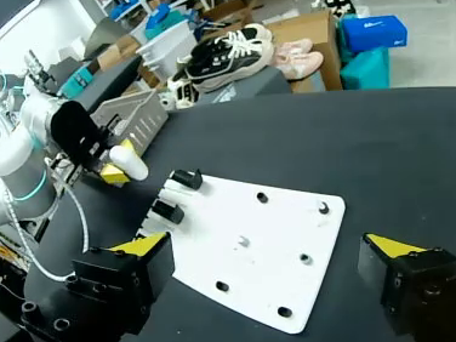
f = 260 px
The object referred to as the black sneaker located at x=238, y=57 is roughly 28.2 centimeters long.
